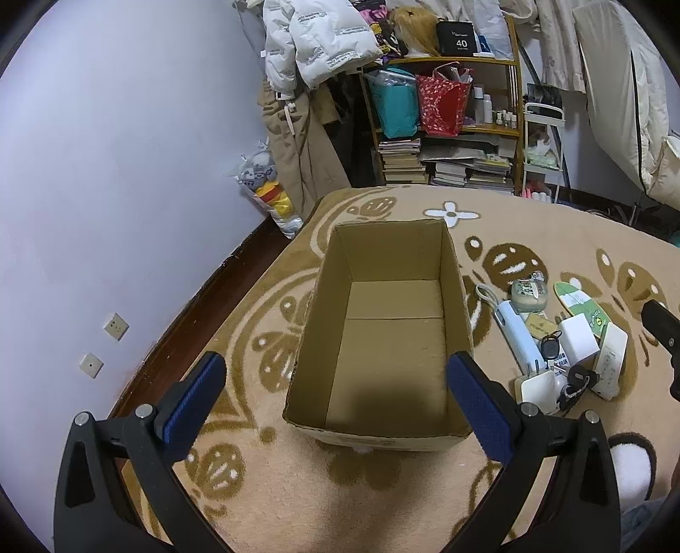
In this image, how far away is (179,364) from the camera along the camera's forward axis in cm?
95.4

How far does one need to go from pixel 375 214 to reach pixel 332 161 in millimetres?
695

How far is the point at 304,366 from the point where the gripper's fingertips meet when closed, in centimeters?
10.9

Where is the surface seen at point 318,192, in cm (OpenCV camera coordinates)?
(-8.7, -41.2, 121.5)

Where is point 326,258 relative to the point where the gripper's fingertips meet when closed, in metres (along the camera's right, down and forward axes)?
(-0.011, -0.056, 0.165)

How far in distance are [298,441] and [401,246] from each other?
0.271m

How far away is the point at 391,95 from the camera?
0.841m

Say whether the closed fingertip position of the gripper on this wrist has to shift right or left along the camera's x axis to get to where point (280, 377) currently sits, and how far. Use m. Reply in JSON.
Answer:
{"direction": "left", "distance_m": 0.075}

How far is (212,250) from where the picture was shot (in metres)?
1.127

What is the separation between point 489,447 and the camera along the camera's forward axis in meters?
0.061

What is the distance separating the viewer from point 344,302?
1.185 feet

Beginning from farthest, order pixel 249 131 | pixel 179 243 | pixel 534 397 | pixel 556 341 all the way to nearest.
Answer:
pixel 249 131, pixel 179 243, pixel 556 341, pixel 534 397

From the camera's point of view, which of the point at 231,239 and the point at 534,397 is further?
the point at 231,239

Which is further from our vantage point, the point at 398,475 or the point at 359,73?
the point at 359,73

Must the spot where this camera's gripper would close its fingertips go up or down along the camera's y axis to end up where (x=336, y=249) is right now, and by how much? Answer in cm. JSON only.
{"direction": "up", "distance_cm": 7.0}

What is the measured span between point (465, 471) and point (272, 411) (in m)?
0.238

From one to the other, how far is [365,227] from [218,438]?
341 mm

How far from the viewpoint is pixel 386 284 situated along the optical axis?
383mm

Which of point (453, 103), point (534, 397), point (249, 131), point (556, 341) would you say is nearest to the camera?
point (534, 397)

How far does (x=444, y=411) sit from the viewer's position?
0.789 ft

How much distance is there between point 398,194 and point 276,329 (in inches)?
16.20

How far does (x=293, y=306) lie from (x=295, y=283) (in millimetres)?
56

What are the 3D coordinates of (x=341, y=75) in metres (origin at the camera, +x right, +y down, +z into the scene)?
(0.020, -0.916, 0.928)

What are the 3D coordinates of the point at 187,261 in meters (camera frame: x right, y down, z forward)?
(-0.653, -0.071, 1.019)

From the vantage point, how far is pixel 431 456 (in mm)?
214

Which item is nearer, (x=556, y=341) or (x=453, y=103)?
(x=556, y=341)

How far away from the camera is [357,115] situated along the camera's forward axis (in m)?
1.095
